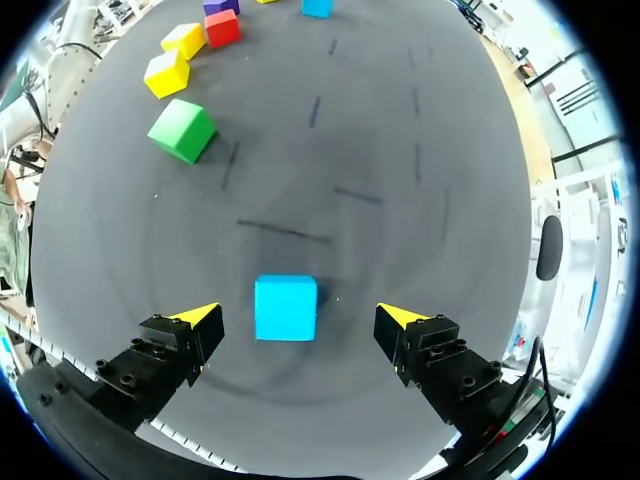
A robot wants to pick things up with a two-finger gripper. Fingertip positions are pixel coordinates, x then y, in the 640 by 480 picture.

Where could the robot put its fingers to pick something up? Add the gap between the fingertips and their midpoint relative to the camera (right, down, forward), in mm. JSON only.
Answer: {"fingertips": [[148, 144], [240, 131]], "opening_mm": 78, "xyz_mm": [-82, -67, 119]}

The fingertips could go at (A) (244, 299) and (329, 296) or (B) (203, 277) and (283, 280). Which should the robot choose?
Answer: A

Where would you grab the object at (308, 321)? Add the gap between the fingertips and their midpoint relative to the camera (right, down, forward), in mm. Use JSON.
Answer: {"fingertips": [[244, 298], [329, 299]], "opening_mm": 50, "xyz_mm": [-12, 39, 119]}

